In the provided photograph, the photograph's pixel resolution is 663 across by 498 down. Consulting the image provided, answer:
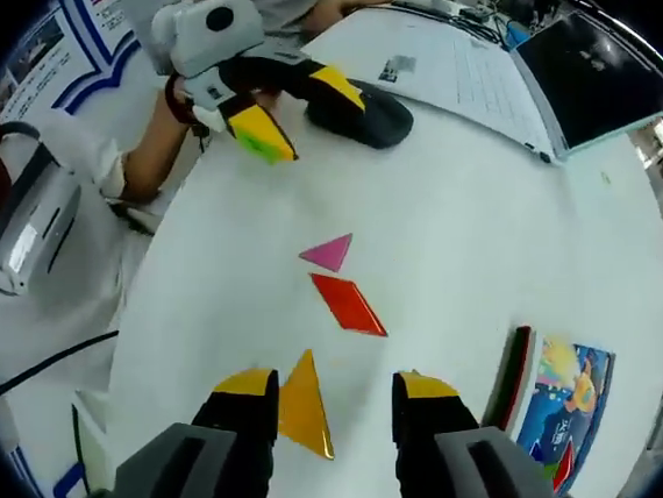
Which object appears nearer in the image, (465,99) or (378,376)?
(378,376)

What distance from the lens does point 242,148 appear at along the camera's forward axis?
207 millimetres

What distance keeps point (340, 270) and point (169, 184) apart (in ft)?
1.263

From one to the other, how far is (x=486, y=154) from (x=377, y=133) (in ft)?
0.402

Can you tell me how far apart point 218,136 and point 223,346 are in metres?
0.199

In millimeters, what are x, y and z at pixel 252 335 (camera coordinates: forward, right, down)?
(154, -54, 59)

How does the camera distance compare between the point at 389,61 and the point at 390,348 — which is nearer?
the point at 390,348

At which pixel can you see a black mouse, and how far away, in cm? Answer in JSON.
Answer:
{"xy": [386, 121], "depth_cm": 18.5}

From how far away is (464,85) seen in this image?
0.220 meters

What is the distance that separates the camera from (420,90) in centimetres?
21.3

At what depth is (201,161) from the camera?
205 millimetres

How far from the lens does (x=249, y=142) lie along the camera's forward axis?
135 mm

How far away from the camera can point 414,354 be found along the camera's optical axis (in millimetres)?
148

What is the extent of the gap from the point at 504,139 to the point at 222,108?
0.284 meters

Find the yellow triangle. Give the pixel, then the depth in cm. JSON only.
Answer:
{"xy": [303, 405], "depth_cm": 13.8}

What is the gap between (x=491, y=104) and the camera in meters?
0.210

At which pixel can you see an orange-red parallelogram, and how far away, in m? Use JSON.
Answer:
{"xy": [348, 304], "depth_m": 0.160}

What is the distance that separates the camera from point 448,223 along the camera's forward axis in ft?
0.584

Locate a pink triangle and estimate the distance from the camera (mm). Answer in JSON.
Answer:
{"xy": [328, 253], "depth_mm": 172}

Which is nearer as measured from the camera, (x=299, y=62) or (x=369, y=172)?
(x=299, y=62)

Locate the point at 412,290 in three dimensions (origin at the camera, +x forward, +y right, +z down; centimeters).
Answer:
(16.2, 5.6, 2.8)

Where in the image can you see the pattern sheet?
[557, 407]
